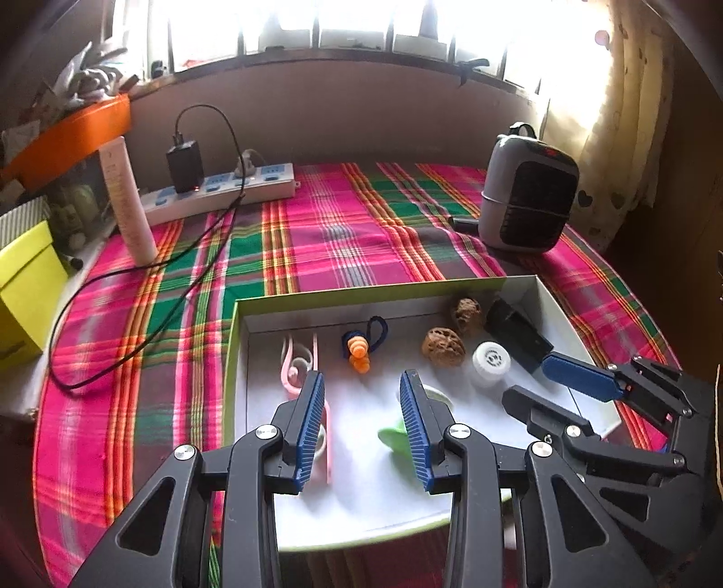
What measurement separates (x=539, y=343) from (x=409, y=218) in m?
0.210

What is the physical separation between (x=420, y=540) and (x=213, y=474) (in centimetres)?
11.9

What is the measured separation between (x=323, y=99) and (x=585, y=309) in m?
0.524

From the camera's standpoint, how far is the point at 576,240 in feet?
1.143

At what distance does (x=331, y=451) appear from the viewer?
0.133 metres

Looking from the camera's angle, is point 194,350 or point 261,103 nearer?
point 194,350

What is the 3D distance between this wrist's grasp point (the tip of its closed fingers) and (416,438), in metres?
0.051

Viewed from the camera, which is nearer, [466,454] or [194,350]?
[466,454]

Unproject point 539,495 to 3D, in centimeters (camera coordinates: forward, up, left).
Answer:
(4.7, -4.7, -4.4)

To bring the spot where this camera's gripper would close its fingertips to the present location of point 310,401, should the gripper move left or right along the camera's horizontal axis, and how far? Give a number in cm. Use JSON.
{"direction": "left", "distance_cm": 1.9}

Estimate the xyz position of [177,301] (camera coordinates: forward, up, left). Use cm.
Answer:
(20.4, 0.5, 16.0)

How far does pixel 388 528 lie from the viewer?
11.2cm

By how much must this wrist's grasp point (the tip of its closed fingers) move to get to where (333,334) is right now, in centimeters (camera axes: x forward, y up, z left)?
(6.7, 1.6, 2.0)

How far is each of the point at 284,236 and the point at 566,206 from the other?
1.031 ft

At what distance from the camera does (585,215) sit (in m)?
0.557

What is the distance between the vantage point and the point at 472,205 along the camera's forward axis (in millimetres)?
367

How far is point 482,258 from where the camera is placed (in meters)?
0.278

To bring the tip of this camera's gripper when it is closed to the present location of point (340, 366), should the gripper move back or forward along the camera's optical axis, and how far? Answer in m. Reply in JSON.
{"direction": "forward", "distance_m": 0.050}

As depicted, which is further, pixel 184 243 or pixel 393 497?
pixel 184 243

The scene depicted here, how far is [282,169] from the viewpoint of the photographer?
1.138ft

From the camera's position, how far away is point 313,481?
0.427 feet

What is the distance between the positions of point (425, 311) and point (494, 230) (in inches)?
5.32

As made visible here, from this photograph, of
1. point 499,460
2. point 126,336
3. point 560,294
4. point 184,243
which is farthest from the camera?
point 184,243

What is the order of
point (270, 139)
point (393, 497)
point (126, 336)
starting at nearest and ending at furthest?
point (393, 497), point (126, 336), point (270, 139)

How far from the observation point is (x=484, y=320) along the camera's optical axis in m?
0.202

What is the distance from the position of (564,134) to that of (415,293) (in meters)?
0.687

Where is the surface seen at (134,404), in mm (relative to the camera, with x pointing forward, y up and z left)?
(144, -70, 166)
